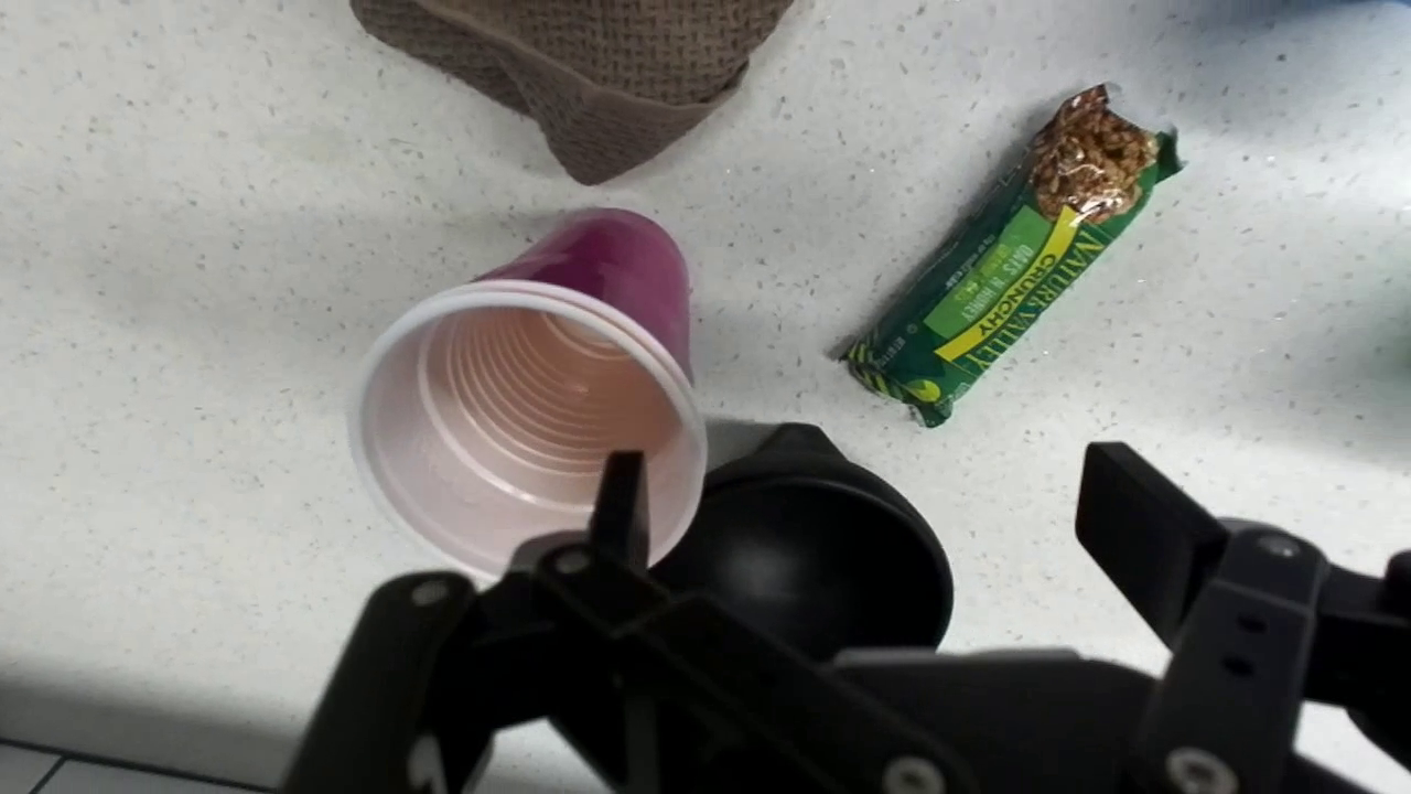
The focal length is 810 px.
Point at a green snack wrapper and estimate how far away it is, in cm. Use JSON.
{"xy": [1008, 264], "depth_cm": 27.5}
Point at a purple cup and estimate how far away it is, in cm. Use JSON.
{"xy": [529, 407], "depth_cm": 25.5}
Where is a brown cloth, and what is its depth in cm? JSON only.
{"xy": [595, 71], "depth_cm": 23.9}
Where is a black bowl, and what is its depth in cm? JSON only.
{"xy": [811, 553], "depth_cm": 34.1}
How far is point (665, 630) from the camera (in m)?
0.094
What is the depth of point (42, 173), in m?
0.320
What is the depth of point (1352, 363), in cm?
31.0
